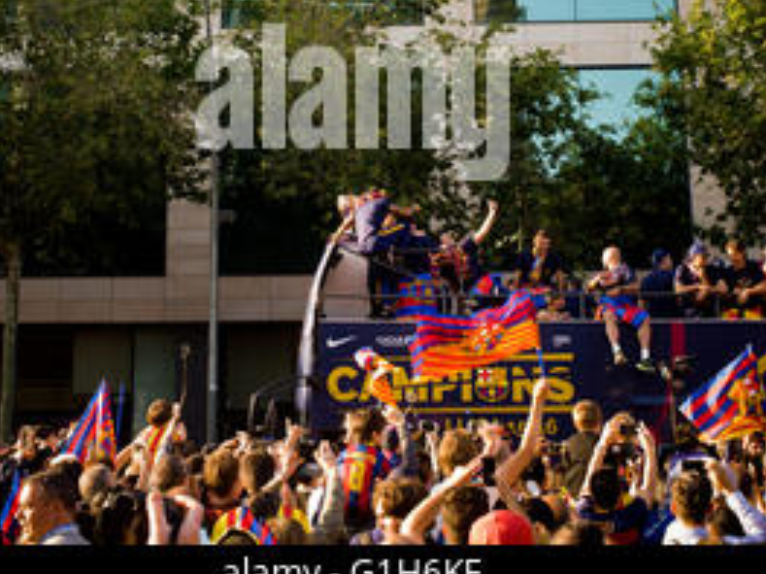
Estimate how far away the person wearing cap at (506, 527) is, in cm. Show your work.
Endpoints: (469, 533), (535, 532)
Actual size ≈ 27.5 cm
Size in pixels = √((535 − 469)² + (533 − 532)²) = 66 px
Focal length ≈ 1040 px
Distance = focal length × actual size / size in pixels = 1040 × 27.5 / 66 = 433.3 cm
